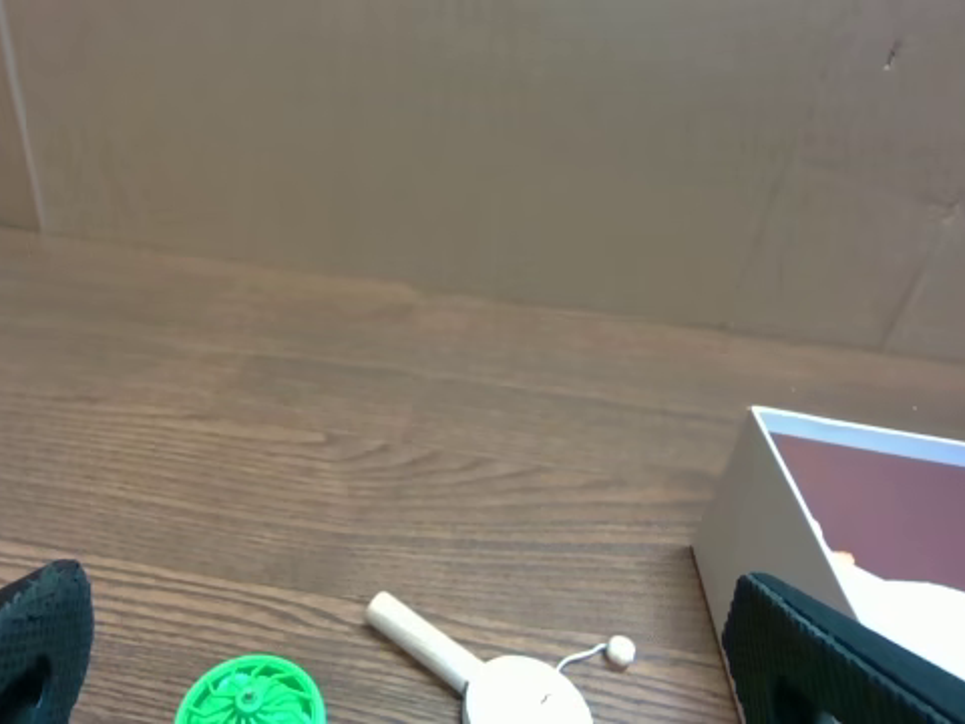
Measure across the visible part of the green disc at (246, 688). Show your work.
Real size ≈ 4.4 cm
Endpoints: (191, 688), (316, 688)
Size in pixels = 316 - 191 = 125 px
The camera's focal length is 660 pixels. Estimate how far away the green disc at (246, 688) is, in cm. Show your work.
Depth = focal length · real size / size in pixels = 660 · 4.4 / 125 = 23.2 cm
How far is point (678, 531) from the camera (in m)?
0.36
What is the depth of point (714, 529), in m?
0.33
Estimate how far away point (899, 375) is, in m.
0.57
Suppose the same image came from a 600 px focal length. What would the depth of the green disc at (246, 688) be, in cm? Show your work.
Depth = focal length · real size / size in pixels = 600 · 4.4 / 125 = 21.1 cm
